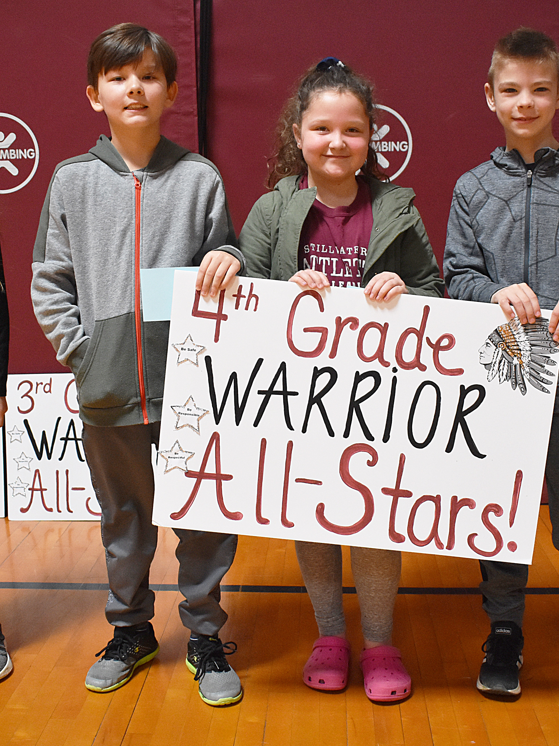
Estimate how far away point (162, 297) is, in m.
1.77
